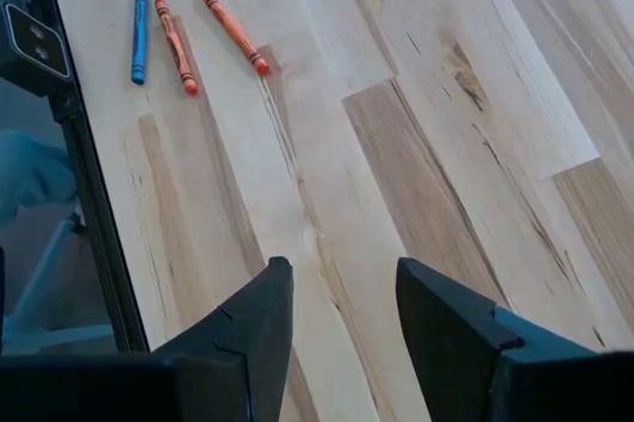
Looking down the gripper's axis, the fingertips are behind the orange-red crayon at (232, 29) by 22 centimeters.
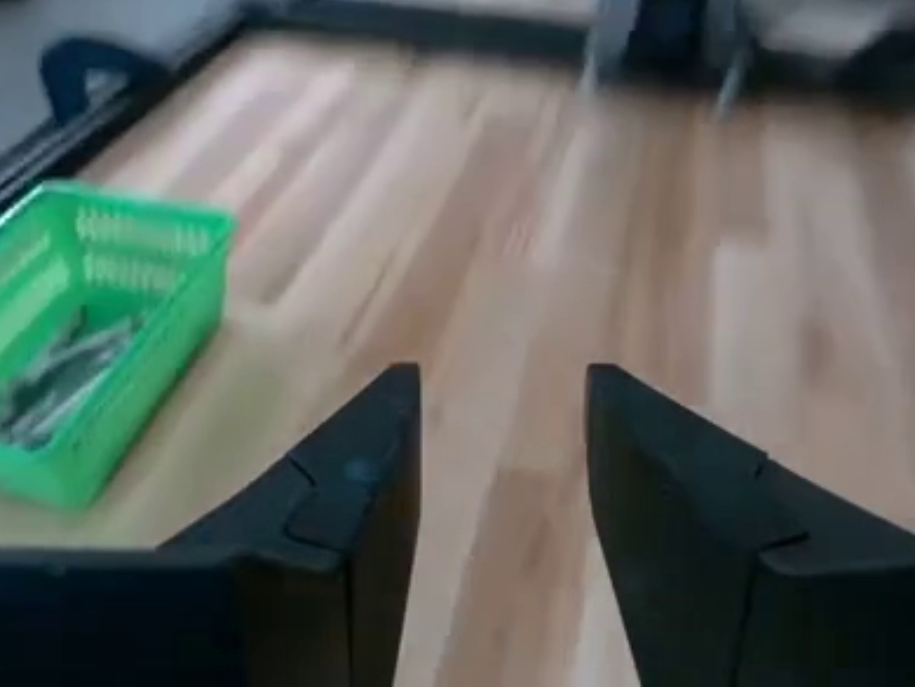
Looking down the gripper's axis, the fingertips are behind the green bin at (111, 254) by 28 centimeters.
